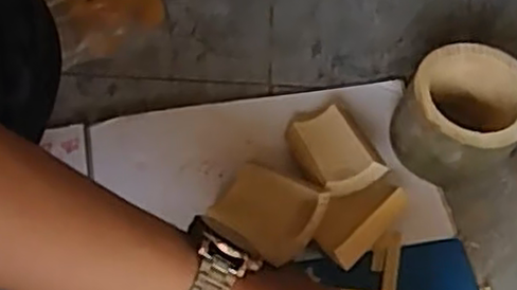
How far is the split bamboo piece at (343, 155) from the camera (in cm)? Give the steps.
Opposite edges: (302, 114), (361, 189)
Physical span: about 7.4 cm
Apparent span = sqrt((361 - 302)^2 + (189 - 114)^2) = 95 px
Focal length: about 730 px
Distance from the camera = focal length * physical span / apparent span = 730 * 7.4 / 95 = 56.9 cm
